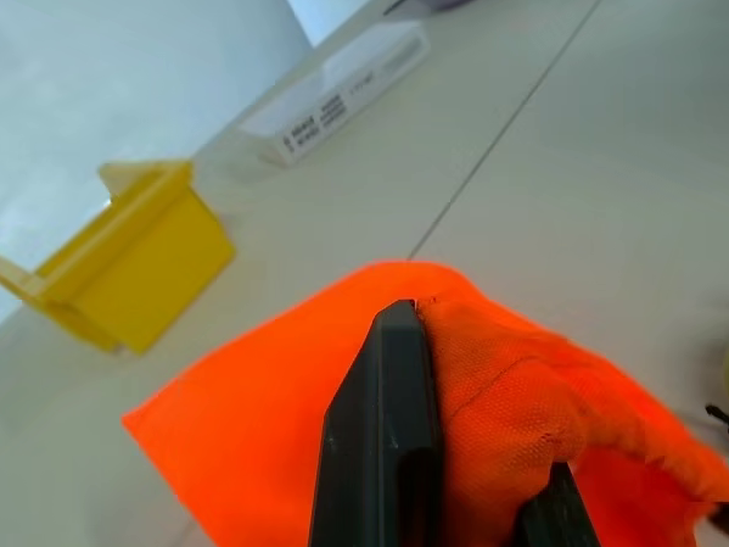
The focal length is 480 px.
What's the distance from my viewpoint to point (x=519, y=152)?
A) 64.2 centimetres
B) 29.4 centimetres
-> B) 29.4 centimetres
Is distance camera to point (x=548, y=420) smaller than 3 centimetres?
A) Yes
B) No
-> B) No
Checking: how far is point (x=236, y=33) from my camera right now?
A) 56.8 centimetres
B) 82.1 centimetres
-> B) 82.1 centimetres
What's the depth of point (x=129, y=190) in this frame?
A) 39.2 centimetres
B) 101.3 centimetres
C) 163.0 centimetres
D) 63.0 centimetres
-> A) 39.2 centimetres
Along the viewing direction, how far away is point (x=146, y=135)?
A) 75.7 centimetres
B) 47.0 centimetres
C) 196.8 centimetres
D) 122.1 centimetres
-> A) 75.7 centimetres
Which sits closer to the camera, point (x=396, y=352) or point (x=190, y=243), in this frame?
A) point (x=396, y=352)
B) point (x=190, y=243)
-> A) point (x=396, y=352)
